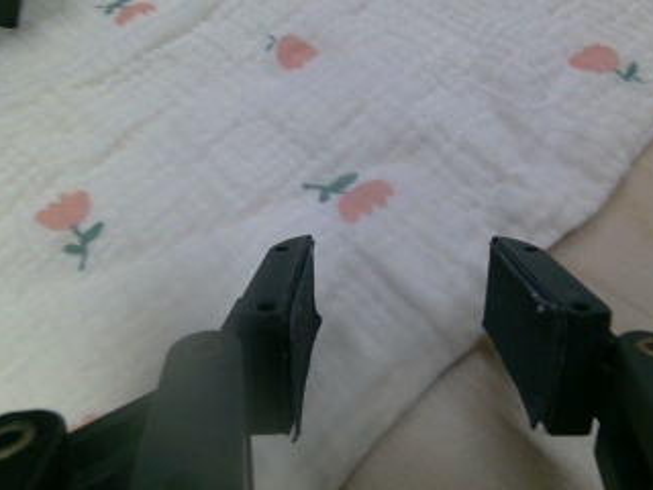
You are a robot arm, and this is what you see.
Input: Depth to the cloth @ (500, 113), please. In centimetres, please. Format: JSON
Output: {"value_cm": 14.2}
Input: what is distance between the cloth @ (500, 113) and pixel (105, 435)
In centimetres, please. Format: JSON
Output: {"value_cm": 13.8}
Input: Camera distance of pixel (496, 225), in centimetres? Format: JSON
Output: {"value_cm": 12.5}
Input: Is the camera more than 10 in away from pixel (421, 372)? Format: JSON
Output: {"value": false}
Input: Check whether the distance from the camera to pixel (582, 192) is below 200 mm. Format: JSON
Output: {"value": true}
